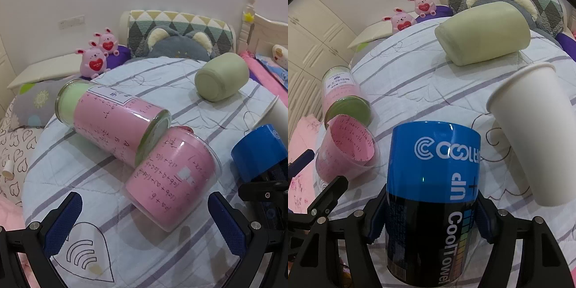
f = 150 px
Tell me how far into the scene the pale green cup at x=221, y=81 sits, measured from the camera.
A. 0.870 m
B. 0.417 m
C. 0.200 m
C

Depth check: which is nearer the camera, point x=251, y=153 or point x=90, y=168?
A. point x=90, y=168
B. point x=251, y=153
B

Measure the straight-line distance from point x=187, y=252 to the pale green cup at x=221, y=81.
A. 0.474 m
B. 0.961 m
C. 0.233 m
C

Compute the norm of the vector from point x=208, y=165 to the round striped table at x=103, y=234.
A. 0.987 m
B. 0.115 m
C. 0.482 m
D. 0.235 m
B

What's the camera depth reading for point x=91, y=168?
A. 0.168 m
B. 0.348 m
A

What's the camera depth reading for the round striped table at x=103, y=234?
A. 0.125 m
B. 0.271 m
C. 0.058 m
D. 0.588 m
A

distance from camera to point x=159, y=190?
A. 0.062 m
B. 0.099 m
B

